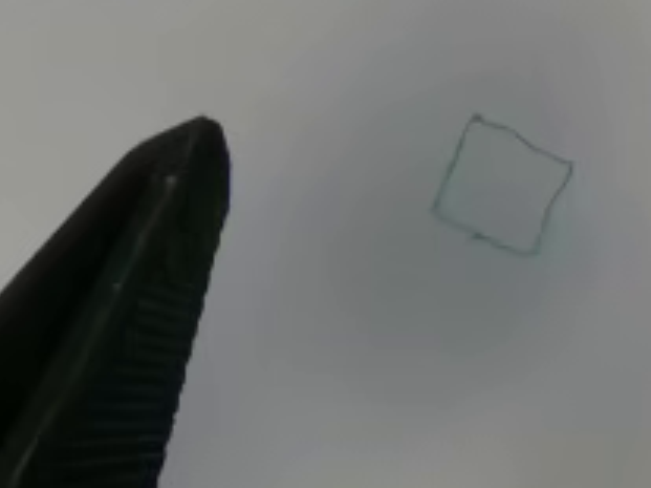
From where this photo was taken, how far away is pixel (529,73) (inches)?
Roughly 13.0 in.
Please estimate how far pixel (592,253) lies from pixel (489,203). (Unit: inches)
Roughly 1.7 in in a straight line.
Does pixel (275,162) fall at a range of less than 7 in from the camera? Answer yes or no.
no
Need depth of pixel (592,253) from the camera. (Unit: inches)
That's 13.8 in.
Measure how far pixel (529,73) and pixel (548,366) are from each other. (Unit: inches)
Roughly 4.2 in in a straight line.
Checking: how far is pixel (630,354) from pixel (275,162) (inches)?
Looks like 5.7 in.
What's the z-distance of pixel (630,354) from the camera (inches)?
Around 14.3 in.
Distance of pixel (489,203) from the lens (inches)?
About 13.6 in from the camera.
